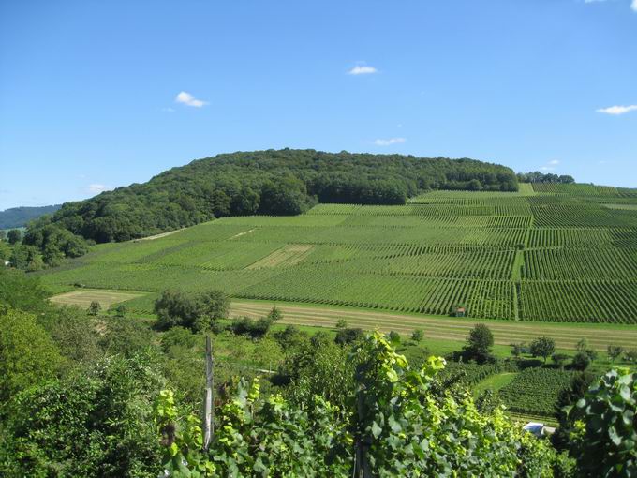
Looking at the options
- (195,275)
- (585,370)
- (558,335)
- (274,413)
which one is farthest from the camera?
(195,275)

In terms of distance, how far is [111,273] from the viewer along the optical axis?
78.7 meters

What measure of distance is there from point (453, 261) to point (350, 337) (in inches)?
1423

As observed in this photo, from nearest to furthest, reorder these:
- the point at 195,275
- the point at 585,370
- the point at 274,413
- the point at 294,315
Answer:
the point at 274,413, the point at 585,370, the point at 294,315, the point at 195,275

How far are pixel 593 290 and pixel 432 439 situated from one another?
60.7m

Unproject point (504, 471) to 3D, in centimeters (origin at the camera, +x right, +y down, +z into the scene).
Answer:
(365, 457, 959)

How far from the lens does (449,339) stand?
47844mm

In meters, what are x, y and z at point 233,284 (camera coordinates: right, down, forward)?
(-12.32, 6.60, 70.94)

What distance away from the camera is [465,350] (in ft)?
144

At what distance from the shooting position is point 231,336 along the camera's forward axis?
48969 millimetres

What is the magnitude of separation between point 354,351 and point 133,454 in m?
7.54

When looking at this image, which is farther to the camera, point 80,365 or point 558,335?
point 558,335

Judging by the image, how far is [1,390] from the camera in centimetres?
2072

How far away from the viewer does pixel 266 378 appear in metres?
35.6

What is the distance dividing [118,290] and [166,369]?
1892 inches

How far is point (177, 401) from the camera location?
1252 cm

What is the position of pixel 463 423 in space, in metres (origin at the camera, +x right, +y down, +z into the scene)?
(2.60, 3.30, 8.76)

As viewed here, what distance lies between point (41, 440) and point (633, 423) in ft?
40.8

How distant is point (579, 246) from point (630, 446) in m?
84.1

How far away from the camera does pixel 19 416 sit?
1236 cm

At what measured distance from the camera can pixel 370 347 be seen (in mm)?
6312

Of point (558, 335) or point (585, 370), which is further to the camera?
point (558, 335)
